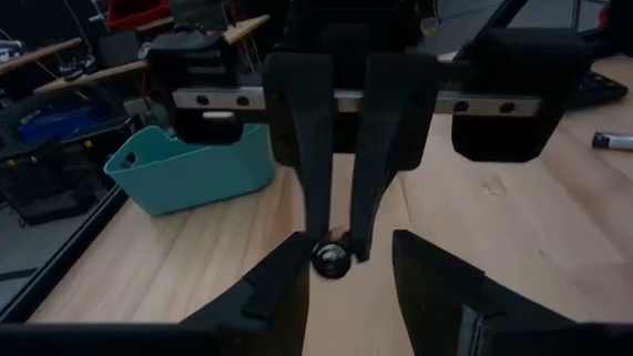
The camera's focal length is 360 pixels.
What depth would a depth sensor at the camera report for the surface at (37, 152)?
Approximately 220.1 cm
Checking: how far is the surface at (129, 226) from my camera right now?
Approximately 45.4 cm
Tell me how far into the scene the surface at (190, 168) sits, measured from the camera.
Approximately 39.5 cm
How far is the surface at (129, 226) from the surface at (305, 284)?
Approximately 43.7 cm
